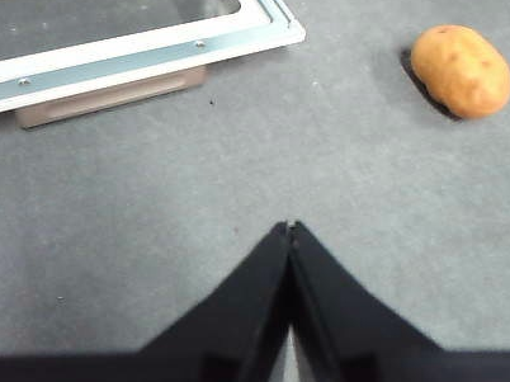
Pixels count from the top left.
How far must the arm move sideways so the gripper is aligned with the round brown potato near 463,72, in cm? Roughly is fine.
It's 14 centimetres right.
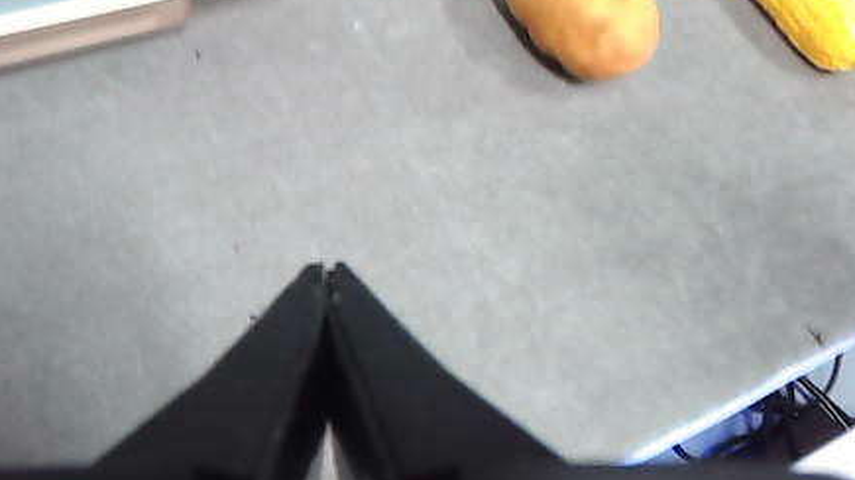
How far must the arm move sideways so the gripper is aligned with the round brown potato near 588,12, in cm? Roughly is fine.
It's 13 centimetres right.
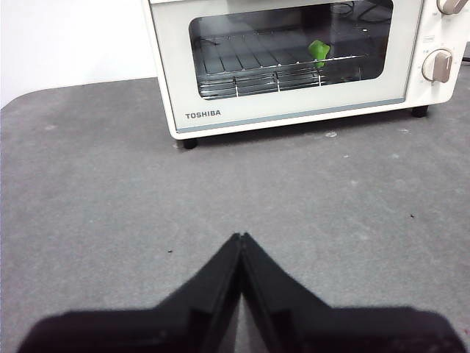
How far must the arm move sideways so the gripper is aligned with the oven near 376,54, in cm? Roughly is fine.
It's 16 centimetres right.
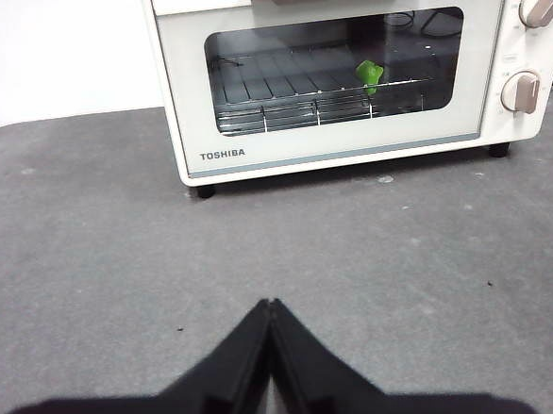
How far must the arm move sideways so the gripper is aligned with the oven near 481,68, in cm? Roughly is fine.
It's 19 centimetres right.
